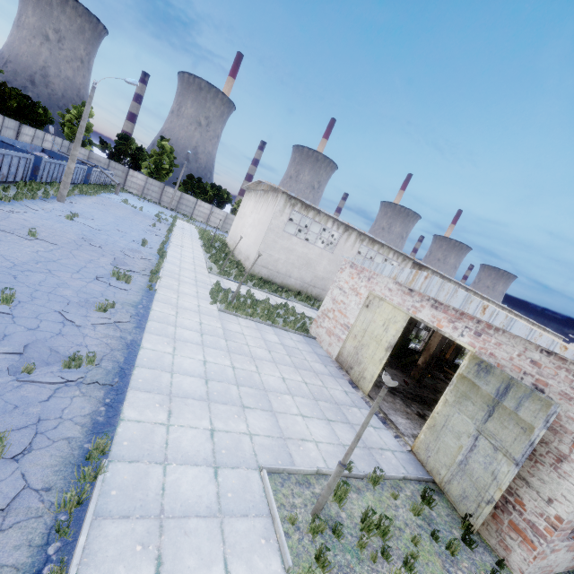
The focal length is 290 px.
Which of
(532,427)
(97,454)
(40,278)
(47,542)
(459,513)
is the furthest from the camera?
(40,278)

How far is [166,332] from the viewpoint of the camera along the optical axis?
1020cm

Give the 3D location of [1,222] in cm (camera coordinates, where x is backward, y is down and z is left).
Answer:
(-1304, -291, 1298)

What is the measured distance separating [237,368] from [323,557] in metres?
5.87

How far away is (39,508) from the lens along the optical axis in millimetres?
4051

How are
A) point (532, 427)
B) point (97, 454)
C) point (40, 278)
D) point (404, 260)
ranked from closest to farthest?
point (97, 454) → point (532, 427) → point (40, 278) → point (404, 260)

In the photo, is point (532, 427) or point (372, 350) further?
point (372, 350)

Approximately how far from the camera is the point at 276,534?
16.8 feet

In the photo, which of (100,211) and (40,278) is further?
(100,211)

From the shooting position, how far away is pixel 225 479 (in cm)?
574

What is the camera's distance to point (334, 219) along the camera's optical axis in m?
26.6

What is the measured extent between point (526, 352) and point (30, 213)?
2313 cm

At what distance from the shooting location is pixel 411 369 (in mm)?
19516

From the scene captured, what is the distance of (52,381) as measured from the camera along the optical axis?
6.04m

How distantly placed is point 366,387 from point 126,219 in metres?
25.2

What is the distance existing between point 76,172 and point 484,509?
4038 cm

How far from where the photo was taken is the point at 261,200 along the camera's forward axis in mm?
29828

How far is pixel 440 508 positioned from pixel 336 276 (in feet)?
37.7

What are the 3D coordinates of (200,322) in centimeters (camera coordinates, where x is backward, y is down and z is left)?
(-1220, 151, 368)

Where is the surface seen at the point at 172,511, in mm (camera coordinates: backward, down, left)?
(-4762, 3728, 1897)

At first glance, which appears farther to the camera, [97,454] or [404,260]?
[404,260]

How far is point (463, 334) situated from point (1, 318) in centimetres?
1325

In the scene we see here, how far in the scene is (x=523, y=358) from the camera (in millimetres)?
7832
